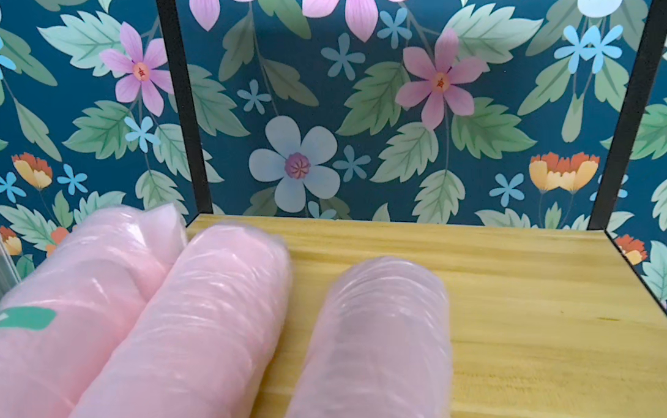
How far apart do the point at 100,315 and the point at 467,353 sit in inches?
5.95

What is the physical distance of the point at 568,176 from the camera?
0.372 m

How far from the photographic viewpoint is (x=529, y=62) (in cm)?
33.8

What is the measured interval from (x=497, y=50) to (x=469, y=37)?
0.027 m

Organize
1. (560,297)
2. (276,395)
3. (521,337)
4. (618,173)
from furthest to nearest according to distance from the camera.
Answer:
(618,173) > (560,297) > (521,337) > (276,395)

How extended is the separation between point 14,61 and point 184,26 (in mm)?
162

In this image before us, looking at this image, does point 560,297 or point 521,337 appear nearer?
point 521,337

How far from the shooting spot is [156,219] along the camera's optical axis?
0.202 metres

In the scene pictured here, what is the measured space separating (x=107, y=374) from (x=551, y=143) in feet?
1.213

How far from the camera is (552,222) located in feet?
1.293

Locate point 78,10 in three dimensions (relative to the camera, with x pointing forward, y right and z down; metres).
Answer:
(0.366, -0.211, -0.154)

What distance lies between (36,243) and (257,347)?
433 mm

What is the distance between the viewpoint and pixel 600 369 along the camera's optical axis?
17.0 centimetres

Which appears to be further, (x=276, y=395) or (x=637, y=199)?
(x=637, y=199)

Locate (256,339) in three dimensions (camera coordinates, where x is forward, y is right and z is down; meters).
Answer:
(0.152, -0.028, 0.045)

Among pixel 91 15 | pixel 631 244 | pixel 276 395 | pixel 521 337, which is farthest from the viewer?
pixel 631 244

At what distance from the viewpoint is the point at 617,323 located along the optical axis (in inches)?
7.55

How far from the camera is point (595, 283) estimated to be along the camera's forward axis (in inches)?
8.64

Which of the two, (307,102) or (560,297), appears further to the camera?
(307,102)

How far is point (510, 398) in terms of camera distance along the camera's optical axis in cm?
16.2

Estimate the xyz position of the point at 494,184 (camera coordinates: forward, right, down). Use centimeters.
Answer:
(38.4, 15.5, -2.2)

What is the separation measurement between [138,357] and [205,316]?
0.023 meters

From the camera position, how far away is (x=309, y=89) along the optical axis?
0.369 metres
